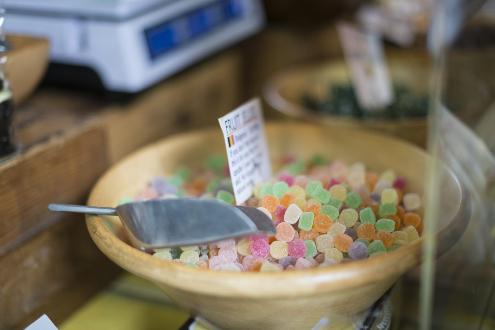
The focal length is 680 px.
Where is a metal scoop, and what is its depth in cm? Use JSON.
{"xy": [181, 222], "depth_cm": 64.0}
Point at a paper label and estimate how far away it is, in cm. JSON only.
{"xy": [246, 148], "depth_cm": 74.5}
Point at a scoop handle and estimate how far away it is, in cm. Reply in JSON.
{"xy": [82, 209], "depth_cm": 67.5}
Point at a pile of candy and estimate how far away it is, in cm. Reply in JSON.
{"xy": [301, 215], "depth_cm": 67.7}
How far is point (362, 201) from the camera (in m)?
0.732
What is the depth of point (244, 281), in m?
0.566
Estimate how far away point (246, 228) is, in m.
0.626
